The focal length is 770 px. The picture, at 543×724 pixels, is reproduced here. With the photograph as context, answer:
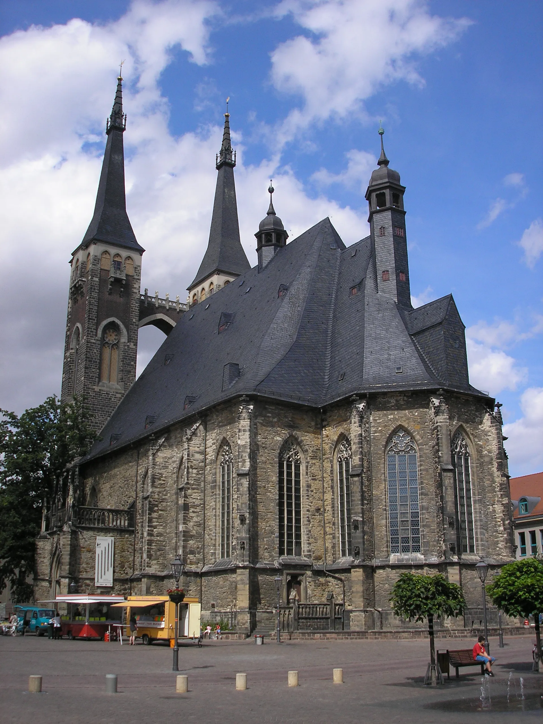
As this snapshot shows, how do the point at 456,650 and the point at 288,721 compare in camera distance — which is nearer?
the point at 288,721

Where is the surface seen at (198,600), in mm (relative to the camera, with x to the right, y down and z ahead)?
(-2513, 8275, 26672)

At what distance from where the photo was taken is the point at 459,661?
1476 centimetres

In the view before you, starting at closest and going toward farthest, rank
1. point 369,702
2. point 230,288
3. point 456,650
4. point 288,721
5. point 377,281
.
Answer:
point 288,721, point 369,702, point 456,650, point 377,281, point 230,288

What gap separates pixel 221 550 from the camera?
3005cm

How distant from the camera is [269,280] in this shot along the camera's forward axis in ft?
127

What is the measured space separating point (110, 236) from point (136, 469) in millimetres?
19558

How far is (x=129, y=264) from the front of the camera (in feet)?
168

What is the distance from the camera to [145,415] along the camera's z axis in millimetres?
39750

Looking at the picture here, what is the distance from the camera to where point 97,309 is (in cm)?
4881

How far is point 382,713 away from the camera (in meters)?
10.7

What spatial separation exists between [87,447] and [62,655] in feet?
74.7

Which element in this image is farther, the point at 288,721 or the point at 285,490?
the point at 285,490

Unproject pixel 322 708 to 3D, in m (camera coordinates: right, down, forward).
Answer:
(0.73, 4.98, 11.05)

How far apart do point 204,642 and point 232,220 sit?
122 ft

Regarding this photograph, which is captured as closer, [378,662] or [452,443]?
[378,662]

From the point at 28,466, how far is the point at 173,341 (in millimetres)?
11314

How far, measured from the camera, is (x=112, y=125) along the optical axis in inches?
2125

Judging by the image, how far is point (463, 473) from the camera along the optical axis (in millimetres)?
28625

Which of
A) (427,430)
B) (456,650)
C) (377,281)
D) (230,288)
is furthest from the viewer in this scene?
(230,288)

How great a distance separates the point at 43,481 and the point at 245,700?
32.3 m

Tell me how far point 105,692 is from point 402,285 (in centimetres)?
2367

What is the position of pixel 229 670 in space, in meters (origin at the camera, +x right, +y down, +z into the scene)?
(-0.91, 6.68, 16.69)
